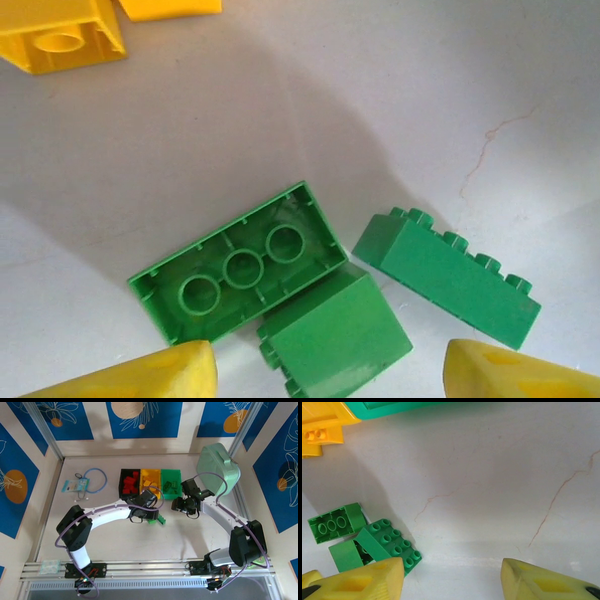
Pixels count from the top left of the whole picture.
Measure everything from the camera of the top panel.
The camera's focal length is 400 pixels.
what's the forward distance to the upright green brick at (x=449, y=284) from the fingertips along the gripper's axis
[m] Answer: approx. 0.041 meters
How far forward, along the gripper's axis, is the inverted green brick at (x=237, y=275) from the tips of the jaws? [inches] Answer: approx. 1.6 inches
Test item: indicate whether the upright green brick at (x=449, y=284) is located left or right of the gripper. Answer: right
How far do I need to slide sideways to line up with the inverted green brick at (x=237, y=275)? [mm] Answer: left: 30 millimeters
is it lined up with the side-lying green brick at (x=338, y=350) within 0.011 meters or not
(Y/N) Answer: N
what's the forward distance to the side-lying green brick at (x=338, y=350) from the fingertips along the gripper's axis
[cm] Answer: approx. 2.5 centimeters
